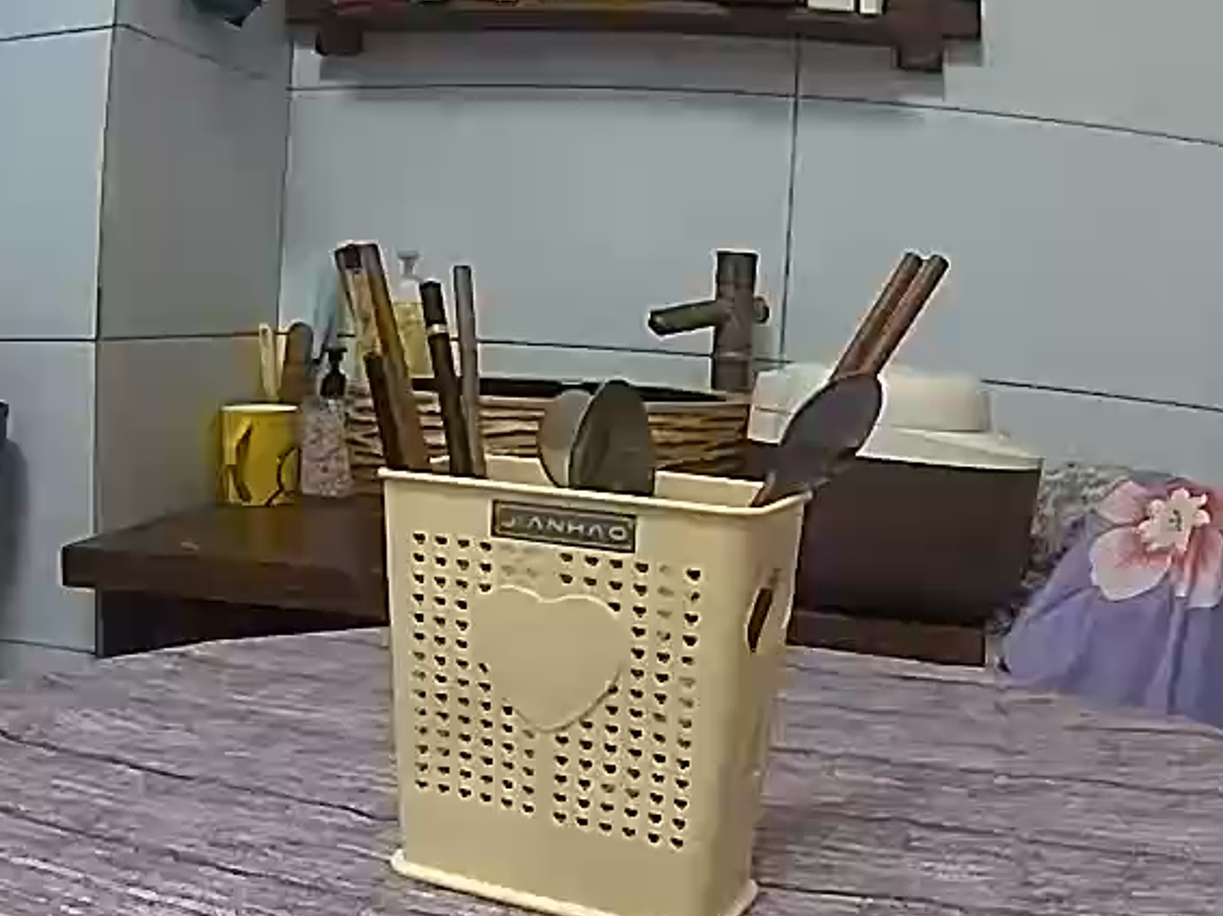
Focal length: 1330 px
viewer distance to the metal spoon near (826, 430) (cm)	43.8
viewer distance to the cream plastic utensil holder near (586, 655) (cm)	44.6
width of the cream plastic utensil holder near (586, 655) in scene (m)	0.138
